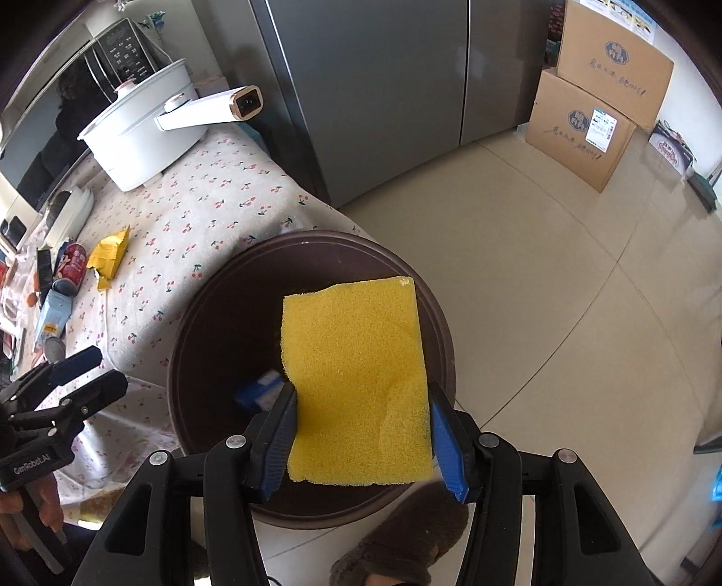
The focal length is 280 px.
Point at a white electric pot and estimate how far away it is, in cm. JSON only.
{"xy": [161, 129], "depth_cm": 26.8}
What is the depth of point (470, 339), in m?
0.479
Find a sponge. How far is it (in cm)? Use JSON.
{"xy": [352, 353], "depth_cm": 10.3}
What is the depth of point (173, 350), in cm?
22.1
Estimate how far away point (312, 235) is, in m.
0.249
